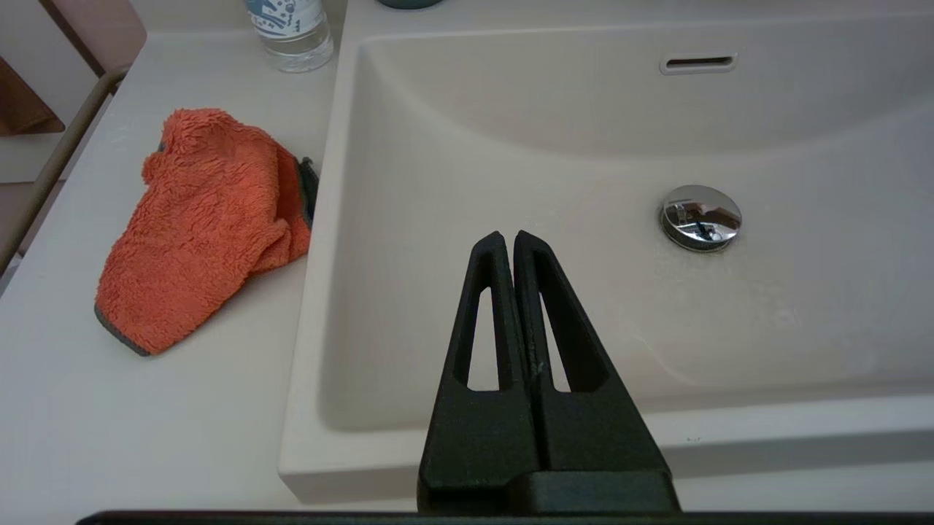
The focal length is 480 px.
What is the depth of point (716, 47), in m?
0.415
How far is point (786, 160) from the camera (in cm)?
45.3
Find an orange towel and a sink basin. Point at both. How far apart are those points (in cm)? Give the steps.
Orange towel: at (219, 230), depth: about 29.4 cm
Sink basin: at (523, 122), depth: about 44.7 cm
Offset across the image: about 23.5 cm
Depth offset = 44.7 - 29.4 = 15.3 cm
Distance = sqrt(offset across the image^2 + depth offset^2) = sqrt(23.5^2 + 15.3^2) = 28.0 cm
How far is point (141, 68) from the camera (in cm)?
47.0
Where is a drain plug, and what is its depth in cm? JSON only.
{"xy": [698, 216], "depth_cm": 41.8}
